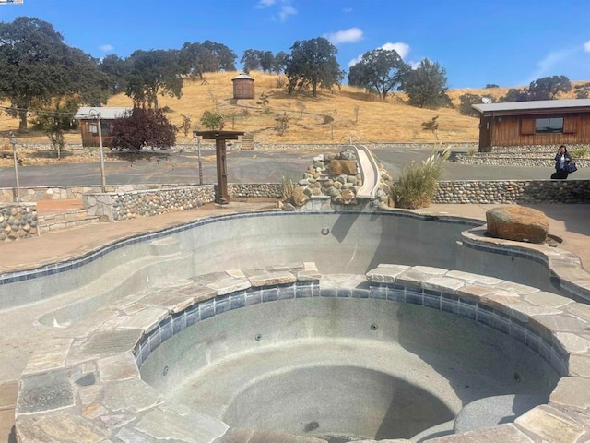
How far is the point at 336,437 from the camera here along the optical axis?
4137 mm

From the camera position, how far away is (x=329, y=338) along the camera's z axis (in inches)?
200

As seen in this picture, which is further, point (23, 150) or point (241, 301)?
point (23, 150)

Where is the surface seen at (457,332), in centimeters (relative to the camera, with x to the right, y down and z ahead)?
(166, 114, 440)

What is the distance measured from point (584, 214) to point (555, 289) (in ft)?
20.4

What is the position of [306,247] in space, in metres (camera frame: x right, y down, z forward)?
(0.29, 0.66, 10.79)

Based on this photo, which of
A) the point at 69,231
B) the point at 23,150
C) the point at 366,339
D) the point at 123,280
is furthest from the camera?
the point at 23,150

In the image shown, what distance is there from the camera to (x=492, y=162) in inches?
882

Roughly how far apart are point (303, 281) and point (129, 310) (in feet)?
6.37

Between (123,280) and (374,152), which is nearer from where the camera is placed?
(123,280)

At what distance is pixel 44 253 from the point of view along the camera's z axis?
7.14 meters

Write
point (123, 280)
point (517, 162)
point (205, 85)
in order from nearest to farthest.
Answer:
point (123, 280) → point (517, 162) → point (205, 85)

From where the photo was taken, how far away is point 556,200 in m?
12.1

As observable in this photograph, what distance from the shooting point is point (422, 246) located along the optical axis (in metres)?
9.70

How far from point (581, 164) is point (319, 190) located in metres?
15.6

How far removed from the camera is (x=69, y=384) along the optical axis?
265 cm

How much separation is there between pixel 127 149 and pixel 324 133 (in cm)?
1663

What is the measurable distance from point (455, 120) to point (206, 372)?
43.5 meters

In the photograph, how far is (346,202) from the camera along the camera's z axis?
1073 centimetres

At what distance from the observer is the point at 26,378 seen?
2.72 metres

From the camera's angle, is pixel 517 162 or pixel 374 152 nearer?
pixel 517 162

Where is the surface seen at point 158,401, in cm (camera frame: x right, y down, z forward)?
(-79, 104, 250)

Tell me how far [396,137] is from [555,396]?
114 feet
